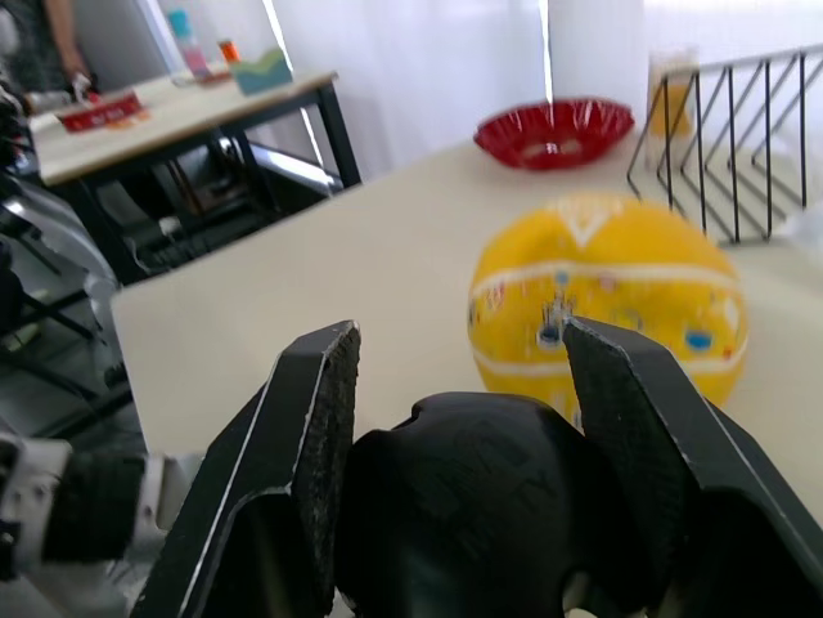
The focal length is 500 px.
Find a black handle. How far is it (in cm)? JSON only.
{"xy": [475, 500], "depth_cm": 6.7}
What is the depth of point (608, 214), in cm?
29.0
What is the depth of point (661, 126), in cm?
59.9
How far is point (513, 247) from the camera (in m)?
0.31
